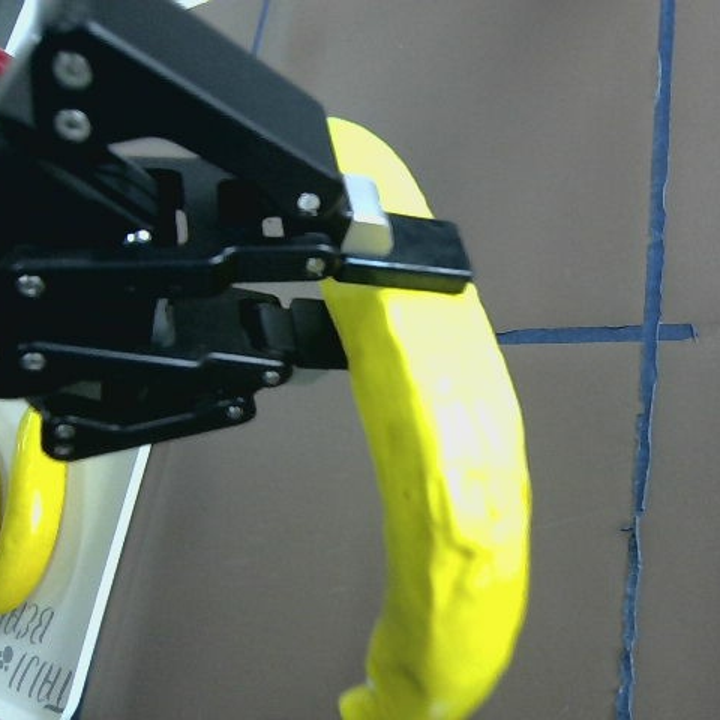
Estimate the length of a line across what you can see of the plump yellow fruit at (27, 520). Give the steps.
Real size: about 4.6 cm
Endpoints: (5, 513), (57, 530)
Size in pixels = sqrt((57 - 5)^2 + (530 - 513)^2) = 55 px
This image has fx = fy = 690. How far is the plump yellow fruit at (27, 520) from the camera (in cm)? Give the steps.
Depth = focal length * real size / size in pixels = 690 * 4.6 / 55 = 57.7 cm
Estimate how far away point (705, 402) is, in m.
0.37
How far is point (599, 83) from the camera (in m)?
0.47
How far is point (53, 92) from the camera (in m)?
0.12
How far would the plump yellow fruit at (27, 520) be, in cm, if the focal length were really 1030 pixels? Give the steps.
Depth = focal length * real size / size in pixels = 1030 * 4.6 / 55 = 86.1 cm
